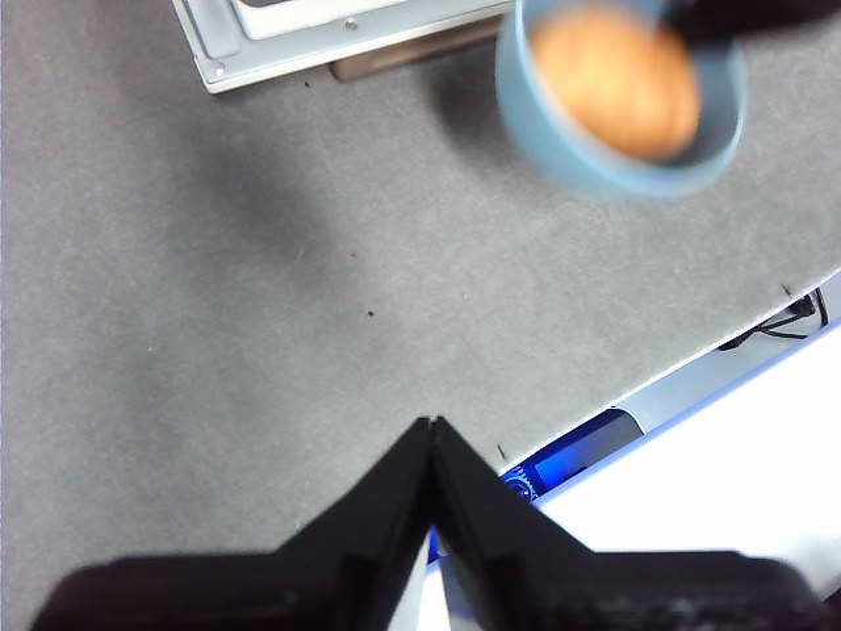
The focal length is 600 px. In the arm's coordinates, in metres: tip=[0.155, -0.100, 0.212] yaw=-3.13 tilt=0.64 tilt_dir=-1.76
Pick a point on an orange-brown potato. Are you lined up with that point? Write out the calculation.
Orange-brown potato: at (618, 71)
Spot straight below the gripper: (378, 474)
Error right in the picture ≈ 0.098 m
Error up in the picture ≈ 0.172 m
Picture right, in the arm's axes = (cos(yaw), sin(yaw)) = (cos(-3.13), sin(-3.13)) = (-1.000, -0.012)
Picture up, in the arm's axes = (-sin(yaw), cos(yaw)) = (0.012, -1.000)
Move = error right × picture right + error up × picture up = 0.098 × (-1.000, -0.012) + 0.172 × (0.012, -1.000) = (-0.096, -0.173) m
Target = tip + move = (0.155, -0.100) + (-0.096, -0.173) = (0.059, -0.273) m
Distance to move = √((-0.096)² + (-0.173)²) = 0.198 m
Lined up (within 0.02 m)? 0.198 ≥ 0.02, so no
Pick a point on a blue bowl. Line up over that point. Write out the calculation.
Blue bowl: at (559, 145)
Spot straight below the gripper: (378, 474)
Error right in the picture ≈ 0.071 m
Error up in the picture ≈ 0.137 m
Picture right, in the arm's axes = (cos(yaw), sin(yaw)) = (cos(-3.13), sin(-3.13)) = (-1.000, -0.012)
Picture up, in the arm's axes = (-sin(yaw), cos(yaw)) = (0.012, -1.000)
Move = error right × picture right + error up × picture up = 0.071 × (-1.000, -0.012) + 0.137 × (0.012, -1.000) = (-0.069, -0.138) m
Target = tip + move = (0.155, -0.100) + (-0.069, -0.138) = (0.086, -0.238) m
Distance to move = √((-0.069)² + (-0.138)²) = 0.154 m
Lined up to begin with (within 0.02 m)? 0.154 ≥ 0.02, so no
